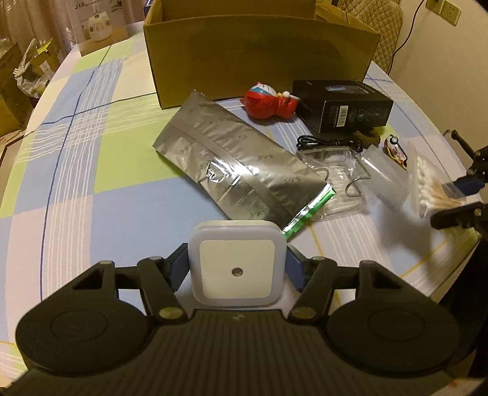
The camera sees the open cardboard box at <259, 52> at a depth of 24 centimetres.
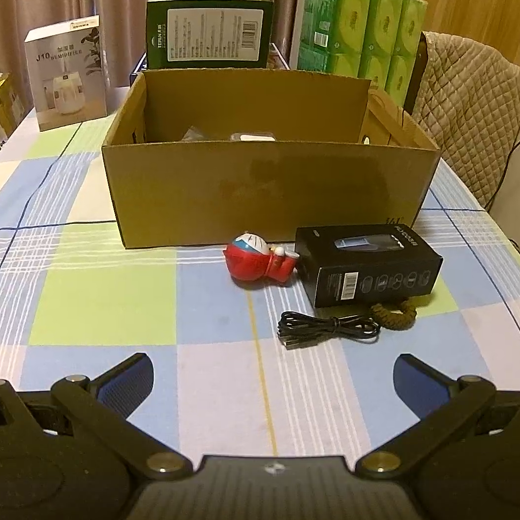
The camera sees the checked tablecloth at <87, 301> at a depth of 32 centimetres.
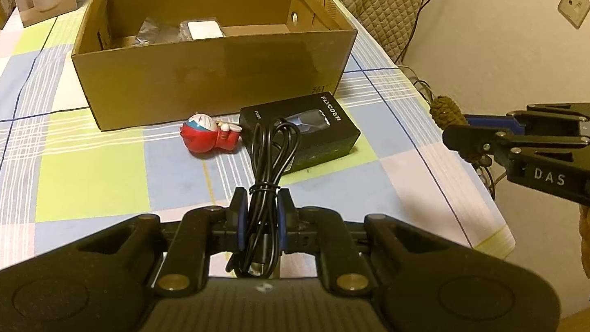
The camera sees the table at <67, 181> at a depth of 31 centimetres.
